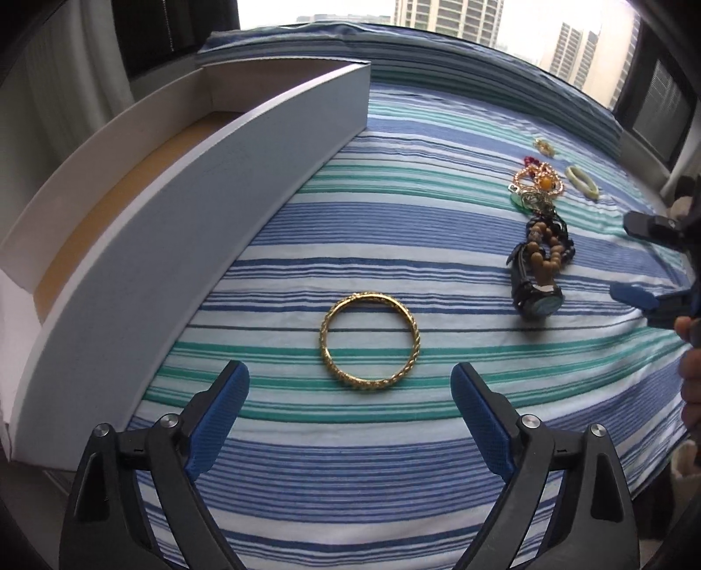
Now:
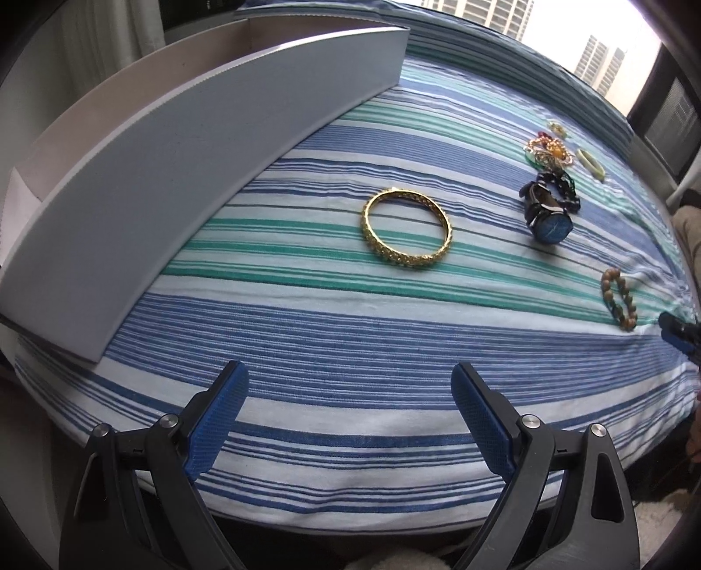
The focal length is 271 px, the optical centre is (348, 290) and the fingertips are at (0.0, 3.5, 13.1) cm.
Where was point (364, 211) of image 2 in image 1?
[322, 331]
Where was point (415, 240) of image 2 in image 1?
[378, 355]
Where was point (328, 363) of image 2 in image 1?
[296, 489]
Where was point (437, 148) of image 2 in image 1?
[408, 217]
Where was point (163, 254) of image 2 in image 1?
[140, 384]
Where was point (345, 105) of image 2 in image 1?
[307, 172]
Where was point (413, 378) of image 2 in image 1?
[377, 497]
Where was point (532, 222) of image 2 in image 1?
[519, 302]
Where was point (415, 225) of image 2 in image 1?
[378, 337]
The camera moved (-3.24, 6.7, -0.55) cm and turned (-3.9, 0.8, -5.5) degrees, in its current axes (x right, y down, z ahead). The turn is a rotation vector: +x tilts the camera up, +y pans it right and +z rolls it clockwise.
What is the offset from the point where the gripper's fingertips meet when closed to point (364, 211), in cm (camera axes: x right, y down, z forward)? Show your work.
In image 1: (322, 331)
Lens distortion: small
With the camera's turn undone = (322, 331) rotated by (3.9, -0.8, 5.5) degrees = (315, 310)
Shift in y = 310 - 211 = 99 px
Pixels from centre = 310 - 290 = 20 px
Depth = (focal length * move down - pixels from centre * move ahead) / shift = (271 * 6.7 - 20 * (-0.55)) / 99 = (1815.7 - (-11)) / 99 = 1826.7 / 99 = 18.5 cm
Right of the camera ≈ 1.2 cm
Down from the camera ≈ -5.5 cm
Offset = (right, down, depth) - fingertips = (1.2, -5.5, 18.5) - (0.0, 3.5, 13.1) = (1.2, -9.0, 5.4) cm
Between the fingers? no
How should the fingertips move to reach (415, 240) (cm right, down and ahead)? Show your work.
In image 1: (378, 355)
Lens distortion: small
With the camera's turn undone = (378, 355) rotated by (3.9, -0.8, 5.5) degrees = (368, 338)
Shift in y = 338 - 240 = 98 px
Pixels from centre = 338 - 290 = 48 px
Depth = (focal length * move down - pixels from centre * move ahead) / shift = (271 * 6.7 - 48 * (-0.55)) / 98 = (1815.7 - (-26.4)) / 98 = 1842.1 / 98 = 18.8 cm
Right of the camera ≈ 4.8 cm
Down from the camera ≈ -3.6 cm
Offset = (right, down, depth) - fingertips = (4.8, -3.6, 18.8) - (0.0, 3.5, 13.1) = (4.8, -7.1, 5.7) cm
Between the fingers? no
